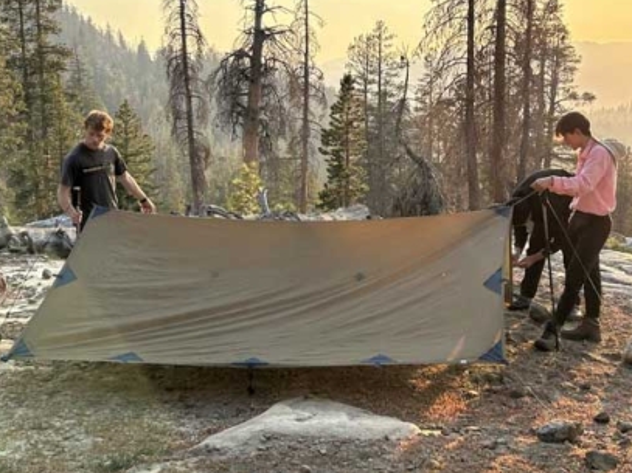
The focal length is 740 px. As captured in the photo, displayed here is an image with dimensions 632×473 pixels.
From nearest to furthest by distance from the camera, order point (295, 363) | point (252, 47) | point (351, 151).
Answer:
point (295, 363) < point (252, 47) < point (351, 151)

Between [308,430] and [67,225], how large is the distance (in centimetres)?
996

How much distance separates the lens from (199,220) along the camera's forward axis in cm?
746

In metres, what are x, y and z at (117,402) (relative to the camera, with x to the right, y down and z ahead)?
(-1.63, 1.37, 6.35)

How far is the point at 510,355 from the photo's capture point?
7317mm

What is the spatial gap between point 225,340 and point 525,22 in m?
13.3

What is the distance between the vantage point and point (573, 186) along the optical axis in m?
7.09

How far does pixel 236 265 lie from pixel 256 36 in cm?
1790

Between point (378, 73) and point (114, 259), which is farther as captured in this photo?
point (378, 73)

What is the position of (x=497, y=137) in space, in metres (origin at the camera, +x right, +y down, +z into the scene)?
(4.18, -2.28, 16.54)

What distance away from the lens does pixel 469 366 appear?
7.11 meters

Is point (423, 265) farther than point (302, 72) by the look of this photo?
No

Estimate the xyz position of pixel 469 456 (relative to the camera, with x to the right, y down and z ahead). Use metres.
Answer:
(1.06, 1.51, 5.02)

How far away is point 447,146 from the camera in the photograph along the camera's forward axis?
1848cm

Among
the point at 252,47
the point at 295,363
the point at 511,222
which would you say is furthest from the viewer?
the point at 252,47

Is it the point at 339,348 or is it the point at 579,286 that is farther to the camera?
the point at 579,286

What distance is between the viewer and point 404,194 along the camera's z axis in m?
14.8

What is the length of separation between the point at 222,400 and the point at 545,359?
10.6 ft

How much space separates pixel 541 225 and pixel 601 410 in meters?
2.71

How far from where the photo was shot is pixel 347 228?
23.9 ft

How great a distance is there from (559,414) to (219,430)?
2747 mm

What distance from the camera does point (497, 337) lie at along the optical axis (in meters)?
6.48

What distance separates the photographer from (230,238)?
7.34 m
